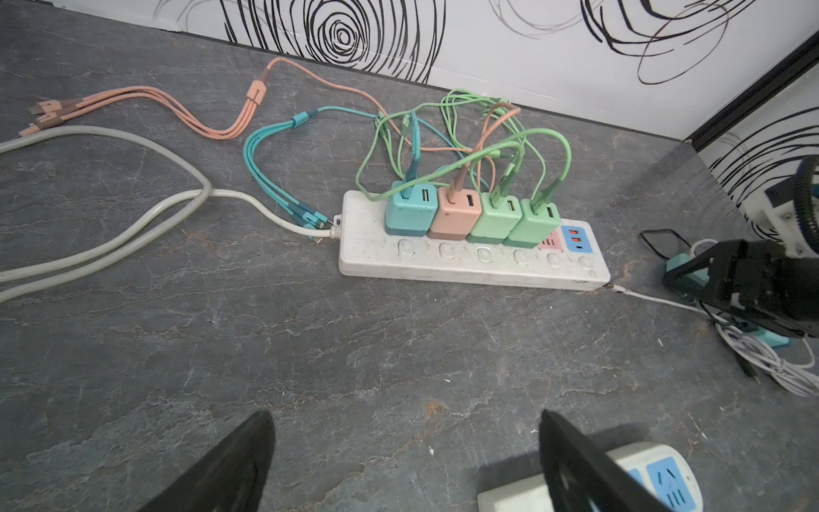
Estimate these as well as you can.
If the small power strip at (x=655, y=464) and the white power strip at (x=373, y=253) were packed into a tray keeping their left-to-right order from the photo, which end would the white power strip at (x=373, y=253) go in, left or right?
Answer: left
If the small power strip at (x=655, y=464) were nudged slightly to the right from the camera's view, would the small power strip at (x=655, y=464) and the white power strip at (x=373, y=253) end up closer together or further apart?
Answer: further apart
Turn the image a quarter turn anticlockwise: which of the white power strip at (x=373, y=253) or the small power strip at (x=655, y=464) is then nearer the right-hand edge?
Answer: the small power strip
